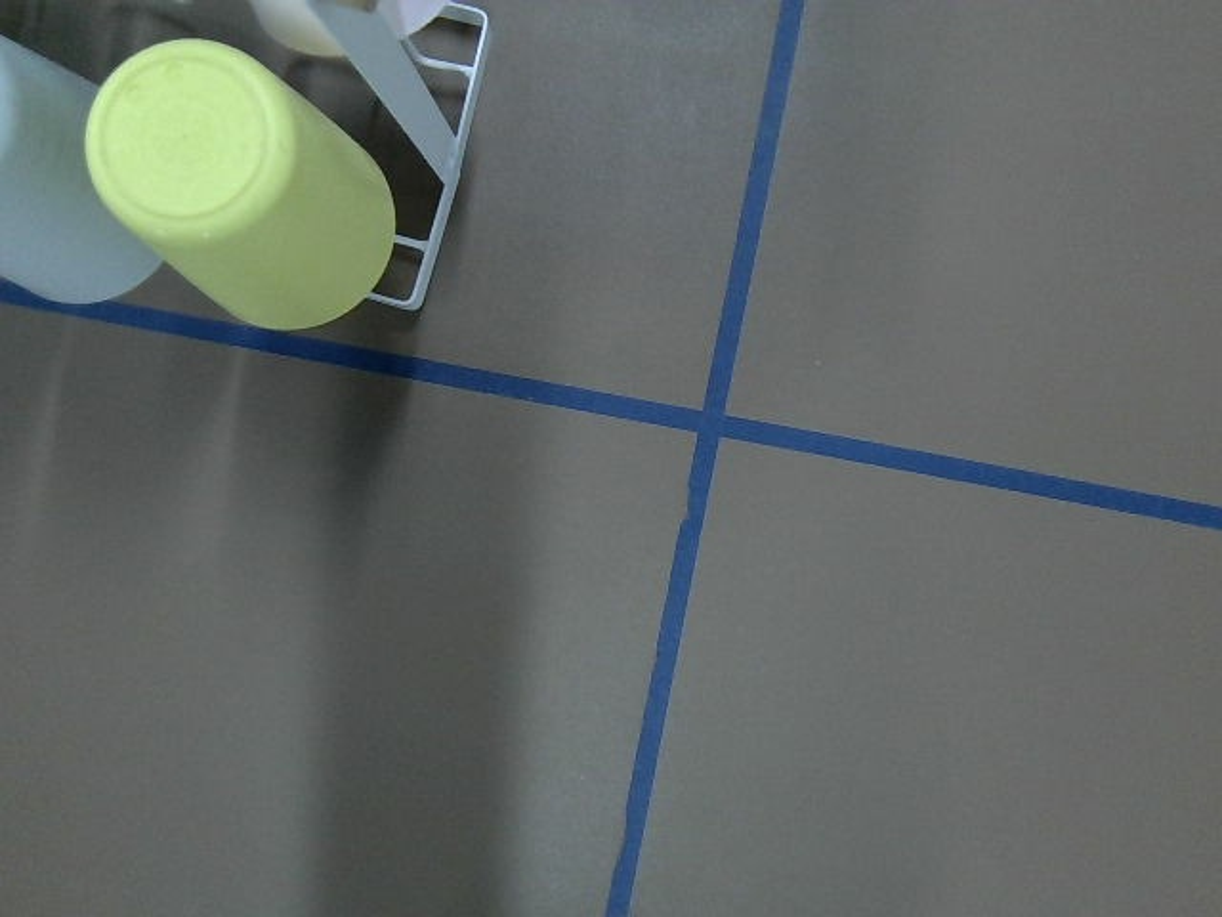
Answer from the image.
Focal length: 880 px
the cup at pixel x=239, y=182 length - 10 centimetres.
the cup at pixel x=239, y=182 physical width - 6 centimetres.
